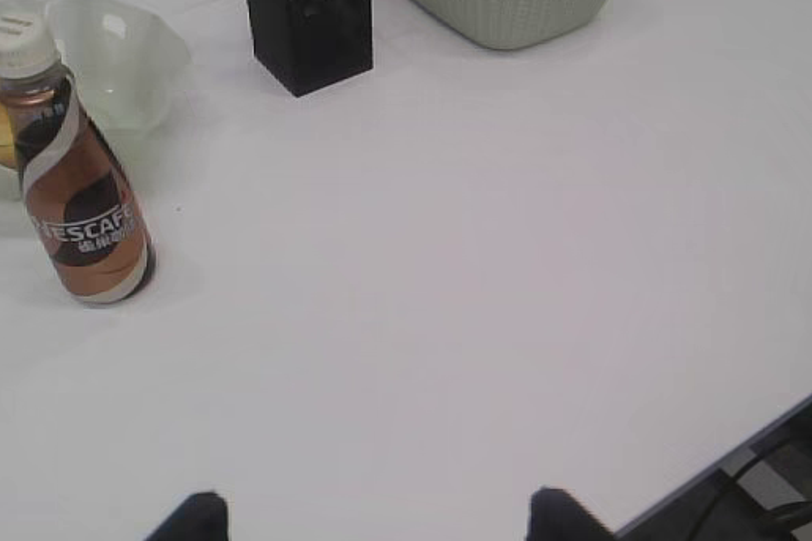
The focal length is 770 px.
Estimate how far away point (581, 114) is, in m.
0.575
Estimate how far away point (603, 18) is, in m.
0.656
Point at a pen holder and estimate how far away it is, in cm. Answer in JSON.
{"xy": [309, 32], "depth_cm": 57.0}
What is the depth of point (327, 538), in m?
0.375
